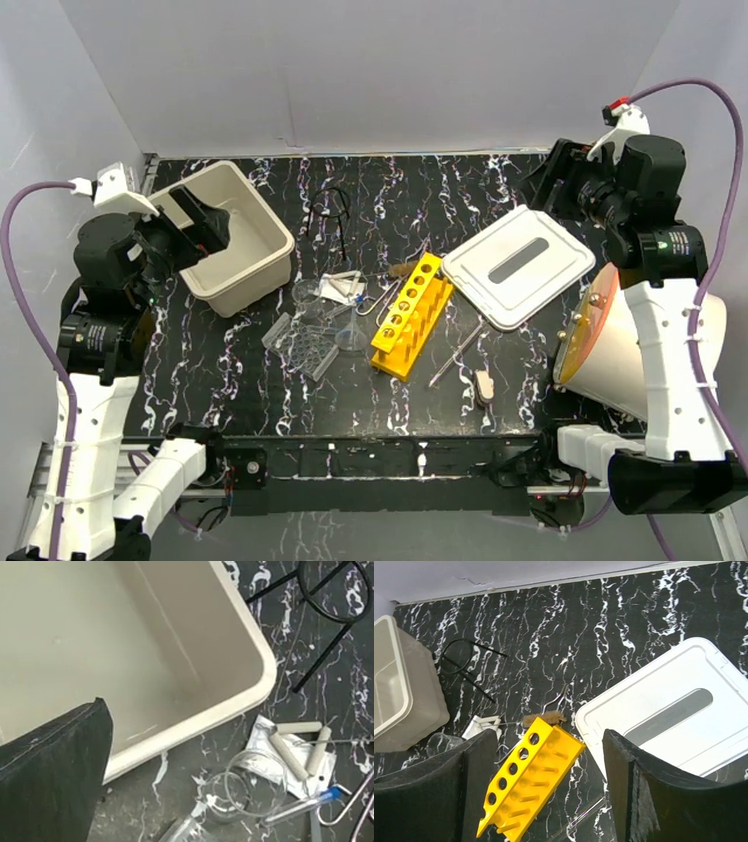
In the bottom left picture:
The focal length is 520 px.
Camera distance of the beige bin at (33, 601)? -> 50.5 centimetres.
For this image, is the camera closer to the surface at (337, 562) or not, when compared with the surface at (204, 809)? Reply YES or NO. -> NO.
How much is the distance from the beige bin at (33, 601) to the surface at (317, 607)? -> 30.1 centimetres.
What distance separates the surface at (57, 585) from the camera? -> 51.6 centimetres.
